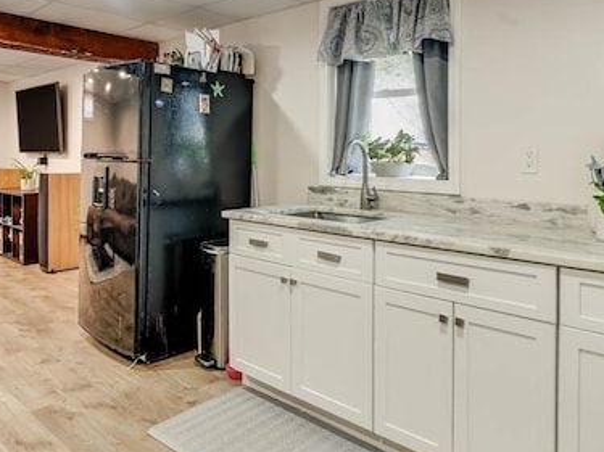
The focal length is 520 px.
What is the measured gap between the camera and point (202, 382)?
2890mm

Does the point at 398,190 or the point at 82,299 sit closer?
the point at 398,190

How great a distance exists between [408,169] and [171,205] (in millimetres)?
1399

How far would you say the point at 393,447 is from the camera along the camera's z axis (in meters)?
2.09

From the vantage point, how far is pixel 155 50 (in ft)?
14.8

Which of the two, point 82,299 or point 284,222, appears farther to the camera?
point 82,299

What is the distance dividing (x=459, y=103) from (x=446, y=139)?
20cm

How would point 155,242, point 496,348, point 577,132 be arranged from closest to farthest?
point 496,348 < point 577,132 < point 155,242

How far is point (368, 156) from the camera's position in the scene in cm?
278

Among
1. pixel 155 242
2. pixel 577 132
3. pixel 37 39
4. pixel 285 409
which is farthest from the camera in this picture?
pixel 37 39

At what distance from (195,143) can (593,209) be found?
226cm

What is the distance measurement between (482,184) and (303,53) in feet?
4.81

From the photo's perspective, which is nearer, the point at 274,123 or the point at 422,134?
the point at 422,134

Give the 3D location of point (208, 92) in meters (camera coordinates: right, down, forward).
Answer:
(-0.56, -0.83, 3.26)

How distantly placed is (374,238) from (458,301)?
43 cm

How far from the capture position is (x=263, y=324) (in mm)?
2550

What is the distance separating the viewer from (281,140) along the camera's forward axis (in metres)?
3.41

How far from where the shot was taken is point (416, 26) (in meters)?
2.61

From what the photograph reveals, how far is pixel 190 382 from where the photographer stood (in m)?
2.89

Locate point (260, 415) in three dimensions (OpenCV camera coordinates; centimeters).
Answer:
(-18, 89, 248)

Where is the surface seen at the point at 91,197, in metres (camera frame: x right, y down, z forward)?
(-1.30, -0.18, 3.40)

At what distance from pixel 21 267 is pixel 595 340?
5892 millimetres

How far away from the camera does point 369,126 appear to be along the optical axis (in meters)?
3.02
